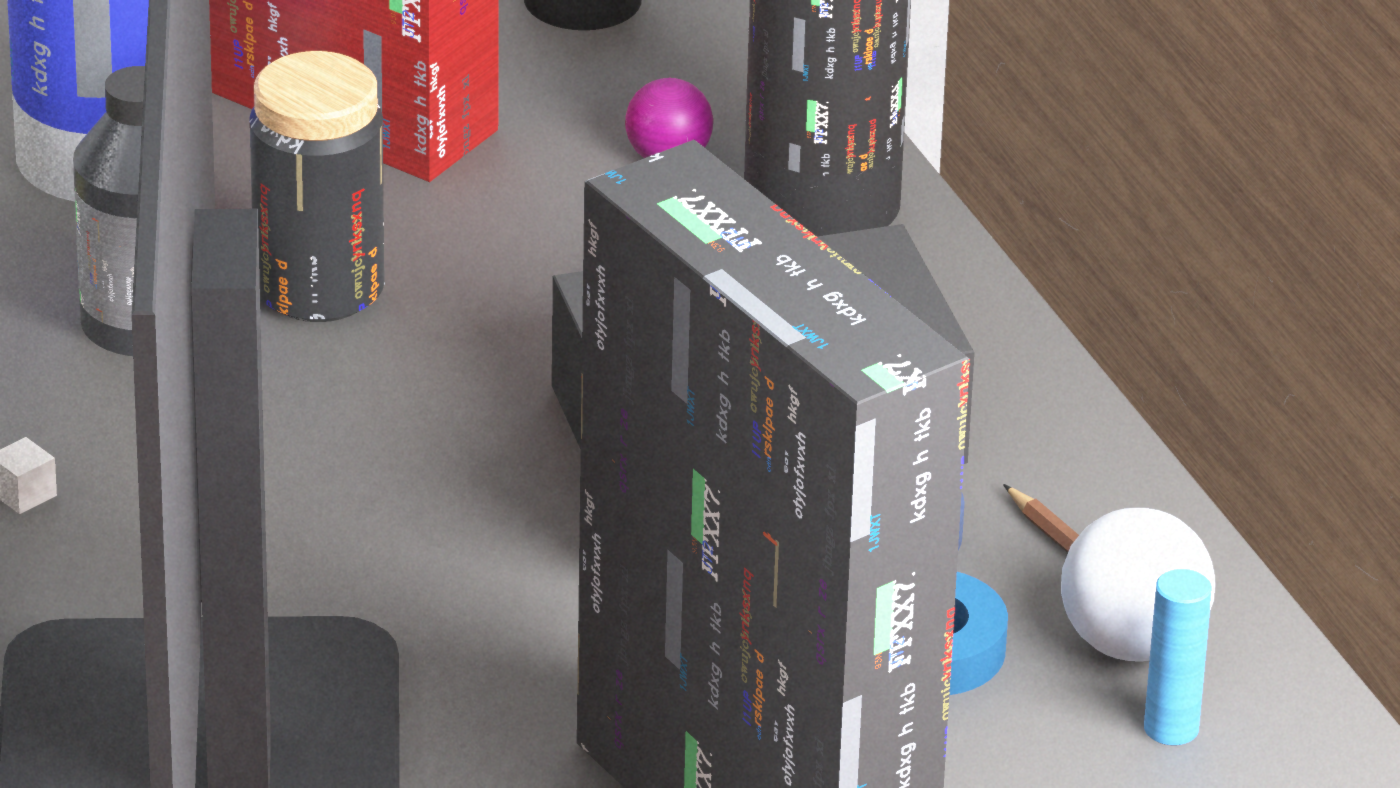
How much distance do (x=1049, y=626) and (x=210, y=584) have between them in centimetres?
40.8

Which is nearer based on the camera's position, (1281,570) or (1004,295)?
(1004,295)

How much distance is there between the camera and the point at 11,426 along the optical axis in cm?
274.9

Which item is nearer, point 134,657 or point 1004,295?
point 134,657

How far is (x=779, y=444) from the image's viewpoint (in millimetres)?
2344

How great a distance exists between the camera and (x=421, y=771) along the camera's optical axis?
2.558 m

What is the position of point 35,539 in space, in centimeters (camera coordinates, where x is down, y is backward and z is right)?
(6.5, -268.2, -29.5)

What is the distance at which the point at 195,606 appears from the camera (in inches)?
95.11

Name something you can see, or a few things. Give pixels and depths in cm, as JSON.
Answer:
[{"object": "box", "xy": [758, 497], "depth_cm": 237.2}, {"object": "cylinder", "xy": [1177, 656], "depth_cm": 255.4}]

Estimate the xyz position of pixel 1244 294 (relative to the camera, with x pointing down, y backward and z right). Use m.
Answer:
(-0.052, -3.150, 0.284)

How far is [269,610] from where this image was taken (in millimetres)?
2644

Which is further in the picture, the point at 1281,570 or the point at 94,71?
the point at 1281,570

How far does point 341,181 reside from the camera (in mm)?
2770

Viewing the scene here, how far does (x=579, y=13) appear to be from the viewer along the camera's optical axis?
3.024m

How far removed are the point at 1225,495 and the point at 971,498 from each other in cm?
53.1

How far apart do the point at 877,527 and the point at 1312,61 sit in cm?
75.9

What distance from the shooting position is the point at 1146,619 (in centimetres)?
258.9

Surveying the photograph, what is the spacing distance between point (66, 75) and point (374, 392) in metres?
0.226
